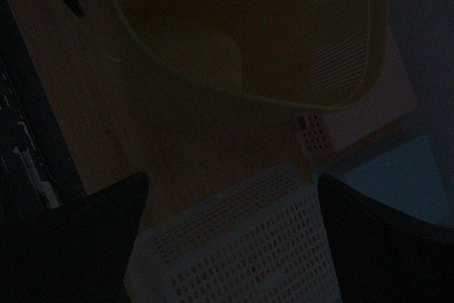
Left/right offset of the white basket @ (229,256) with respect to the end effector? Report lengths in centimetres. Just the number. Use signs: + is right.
-1.3
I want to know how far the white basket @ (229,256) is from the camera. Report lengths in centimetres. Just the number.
39.6
